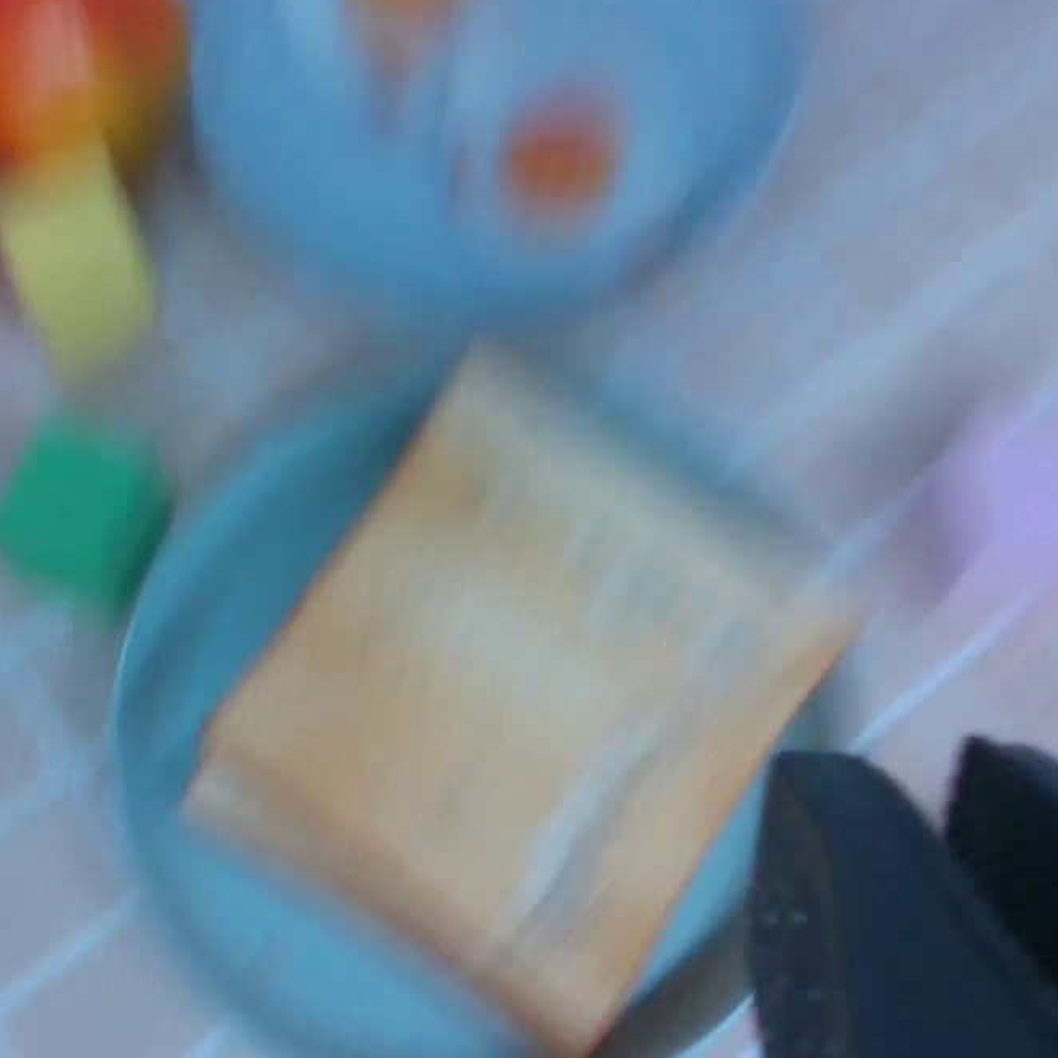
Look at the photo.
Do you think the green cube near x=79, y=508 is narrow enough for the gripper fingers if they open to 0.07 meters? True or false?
True.
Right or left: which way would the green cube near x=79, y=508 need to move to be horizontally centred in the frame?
right
